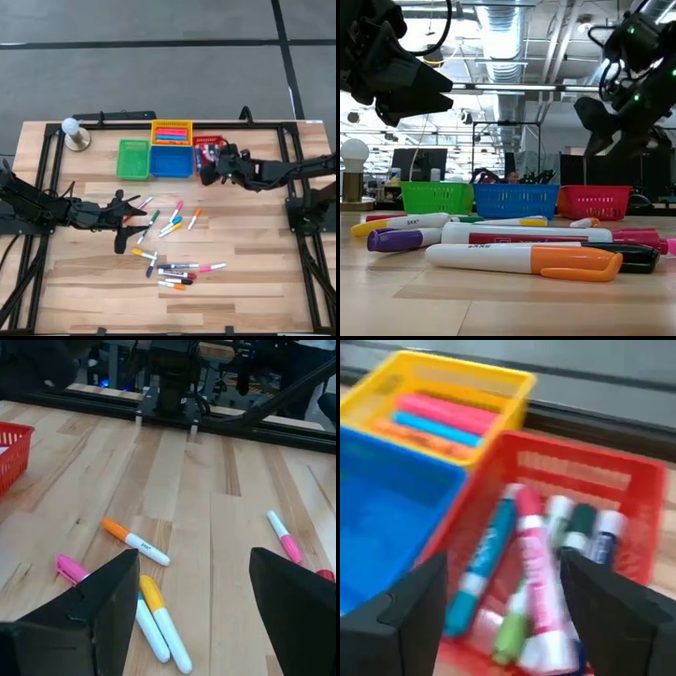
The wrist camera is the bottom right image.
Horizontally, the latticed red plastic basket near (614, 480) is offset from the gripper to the right.
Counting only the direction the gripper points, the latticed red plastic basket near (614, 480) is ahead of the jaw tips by 4 in.
